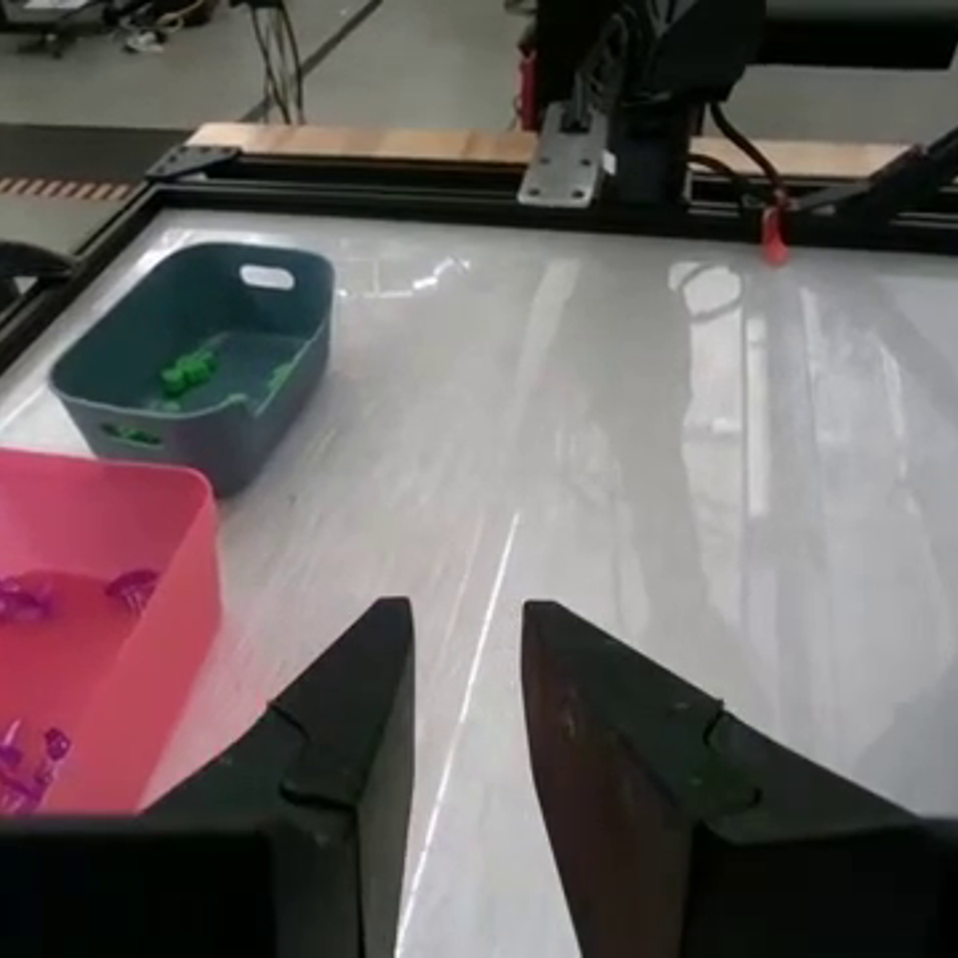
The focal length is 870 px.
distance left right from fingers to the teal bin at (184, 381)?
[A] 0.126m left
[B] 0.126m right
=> A
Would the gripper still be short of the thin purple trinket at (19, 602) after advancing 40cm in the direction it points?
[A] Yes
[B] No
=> B
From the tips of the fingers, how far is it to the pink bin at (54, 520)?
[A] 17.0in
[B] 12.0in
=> B
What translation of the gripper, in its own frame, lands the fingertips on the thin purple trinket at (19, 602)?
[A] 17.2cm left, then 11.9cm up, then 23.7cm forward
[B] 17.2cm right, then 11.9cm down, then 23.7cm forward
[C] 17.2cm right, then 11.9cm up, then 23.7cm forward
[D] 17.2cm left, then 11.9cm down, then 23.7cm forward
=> D
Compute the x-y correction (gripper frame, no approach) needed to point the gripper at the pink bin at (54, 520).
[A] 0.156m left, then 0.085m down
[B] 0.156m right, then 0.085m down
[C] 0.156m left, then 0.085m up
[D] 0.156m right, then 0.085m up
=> A
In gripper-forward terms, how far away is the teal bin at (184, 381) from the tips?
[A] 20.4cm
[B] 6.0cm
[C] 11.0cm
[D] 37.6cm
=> D
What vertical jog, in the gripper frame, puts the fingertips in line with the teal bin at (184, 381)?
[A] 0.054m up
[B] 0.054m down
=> B
